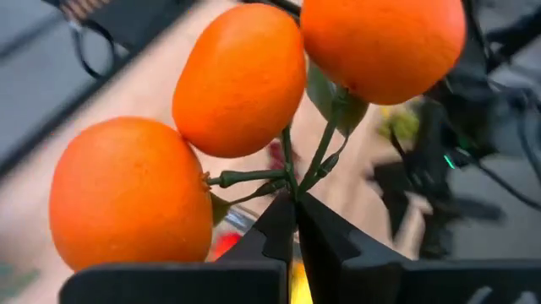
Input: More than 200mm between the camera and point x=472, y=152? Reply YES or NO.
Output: YES
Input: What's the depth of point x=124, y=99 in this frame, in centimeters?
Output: roughly 55cm
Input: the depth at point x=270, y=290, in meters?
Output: roughly 0.04m
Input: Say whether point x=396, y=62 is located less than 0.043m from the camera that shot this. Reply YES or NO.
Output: NO
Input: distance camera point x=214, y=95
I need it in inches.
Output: roughly 3in
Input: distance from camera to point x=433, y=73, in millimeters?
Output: roughly 83mm
